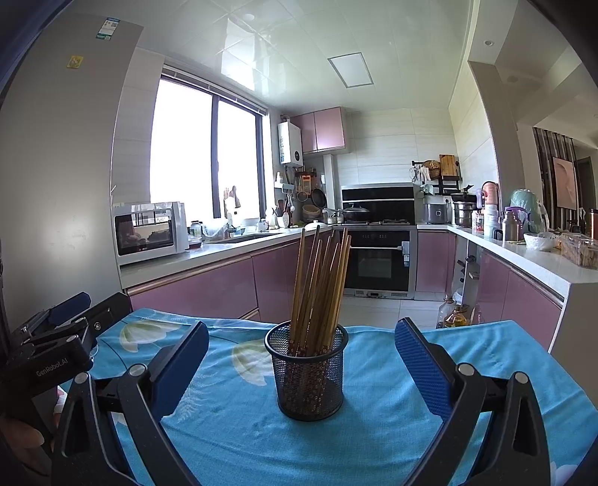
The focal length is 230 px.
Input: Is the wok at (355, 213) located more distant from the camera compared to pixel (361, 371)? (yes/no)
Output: yes
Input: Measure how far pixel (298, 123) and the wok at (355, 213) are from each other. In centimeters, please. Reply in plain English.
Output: Straight-line distance, pixel (298, 123) to the wok at (355, 213): 144.6 centimeters.
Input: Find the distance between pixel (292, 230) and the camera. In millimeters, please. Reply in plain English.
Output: Looking through the camera, pixel (292, 230) is about 2113 millimeters away.
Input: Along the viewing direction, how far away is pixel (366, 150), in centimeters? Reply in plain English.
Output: The camera is separated from pixel (366, 150) by 265.3 centimeters.
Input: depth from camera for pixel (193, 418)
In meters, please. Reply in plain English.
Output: From the lens, pixel (193, 418) is about 0.211 meters away.
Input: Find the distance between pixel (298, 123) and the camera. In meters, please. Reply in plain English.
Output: Pixel (298, 123) is at a depth of 2.674 meters.
